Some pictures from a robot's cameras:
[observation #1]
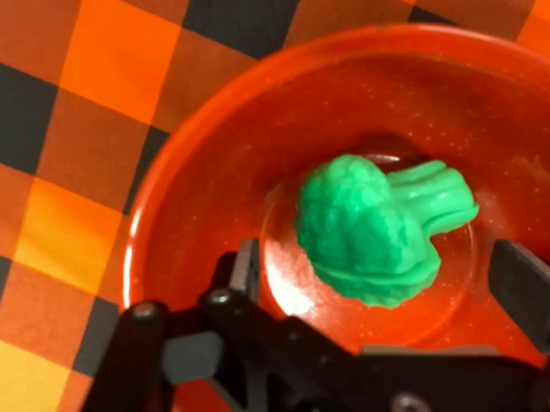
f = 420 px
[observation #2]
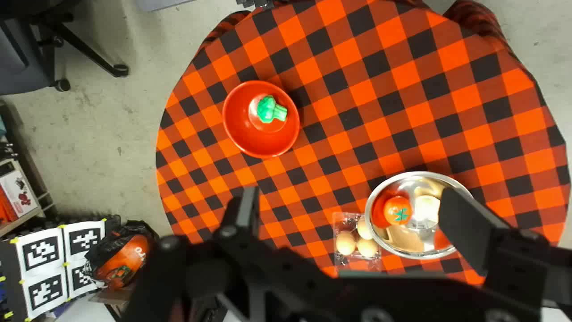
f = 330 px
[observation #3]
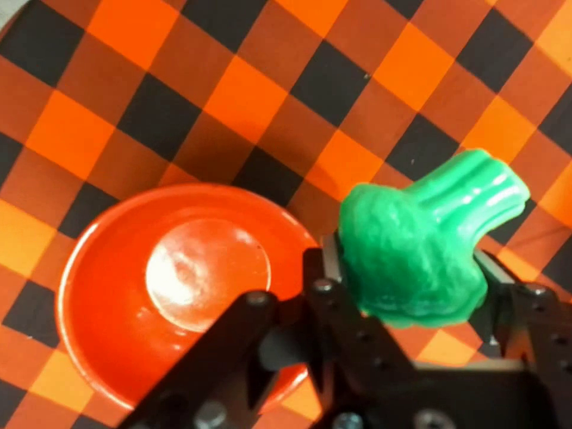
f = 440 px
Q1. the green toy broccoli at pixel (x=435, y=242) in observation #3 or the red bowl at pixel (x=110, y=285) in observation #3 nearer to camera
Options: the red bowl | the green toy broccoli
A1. the green toy broccoli

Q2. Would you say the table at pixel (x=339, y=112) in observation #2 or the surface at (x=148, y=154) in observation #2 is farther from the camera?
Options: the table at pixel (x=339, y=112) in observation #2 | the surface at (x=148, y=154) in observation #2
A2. the surface at (x=148, y=154) in observation #2

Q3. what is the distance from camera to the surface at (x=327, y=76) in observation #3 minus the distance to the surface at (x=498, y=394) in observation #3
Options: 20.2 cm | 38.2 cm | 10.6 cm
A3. 20.2 cm

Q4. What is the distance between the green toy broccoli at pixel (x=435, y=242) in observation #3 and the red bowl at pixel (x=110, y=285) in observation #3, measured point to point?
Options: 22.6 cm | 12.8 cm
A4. 22.6 cm

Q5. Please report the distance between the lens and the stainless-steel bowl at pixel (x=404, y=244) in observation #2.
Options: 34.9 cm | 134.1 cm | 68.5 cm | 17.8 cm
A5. 68.5 cm

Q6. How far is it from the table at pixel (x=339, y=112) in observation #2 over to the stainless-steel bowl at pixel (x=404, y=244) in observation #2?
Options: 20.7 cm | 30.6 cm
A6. 30.6 cm

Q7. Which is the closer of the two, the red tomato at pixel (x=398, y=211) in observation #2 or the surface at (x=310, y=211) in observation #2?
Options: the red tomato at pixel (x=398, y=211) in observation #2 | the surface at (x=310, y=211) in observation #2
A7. the red tomato at pixel (x=398, y=211) in observation #2

